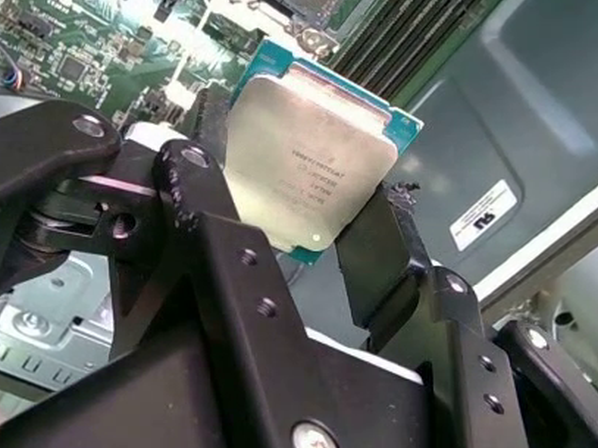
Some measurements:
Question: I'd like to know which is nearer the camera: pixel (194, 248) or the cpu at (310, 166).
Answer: Pixel (194, 248), it seems.

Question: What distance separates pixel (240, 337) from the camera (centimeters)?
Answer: 7.2cm from the camera.

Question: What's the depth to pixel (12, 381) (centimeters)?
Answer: Pixel (12, 381) sits about 33.1cm away.

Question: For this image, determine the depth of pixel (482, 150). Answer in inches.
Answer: 10.0in or so.

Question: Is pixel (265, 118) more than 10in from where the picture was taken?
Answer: No.

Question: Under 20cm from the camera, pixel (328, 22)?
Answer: No.

